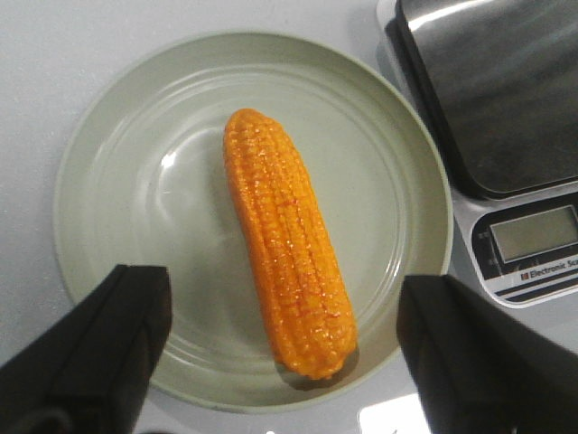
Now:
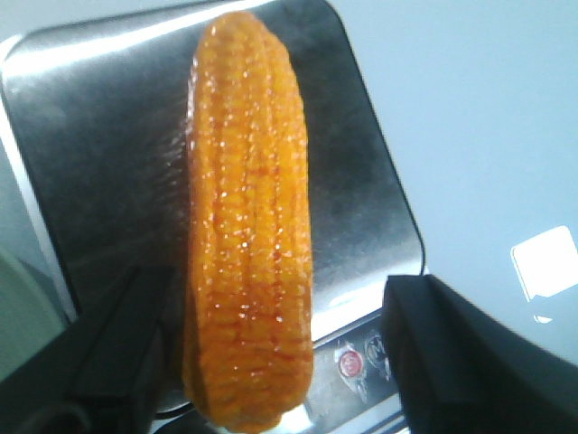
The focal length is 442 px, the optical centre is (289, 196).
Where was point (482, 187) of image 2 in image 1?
out of view
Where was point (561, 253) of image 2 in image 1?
out of view
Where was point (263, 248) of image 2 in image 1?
moved
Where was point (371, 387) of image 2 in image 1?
out of view
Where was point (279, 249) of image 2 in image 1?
moved
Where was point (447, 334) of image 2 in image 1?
on the gripper
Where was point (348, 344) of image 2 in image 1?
out of view
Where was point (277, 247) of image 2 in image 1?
moved
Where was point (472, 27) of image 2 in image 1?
out of view
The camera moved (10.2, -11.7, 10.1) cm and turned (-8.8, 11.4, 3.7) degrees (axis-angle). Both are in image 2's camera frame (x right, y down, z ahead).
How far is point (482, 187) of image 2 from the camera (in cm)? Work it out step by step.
In image 1: out of view, so can't triangulate
Estimated depth ~ 26.1 cm
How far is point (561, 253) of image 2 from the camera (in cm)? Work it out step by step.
In image 1: out of view, so can't triangulate
Estimated depth ~ 27.2 cm
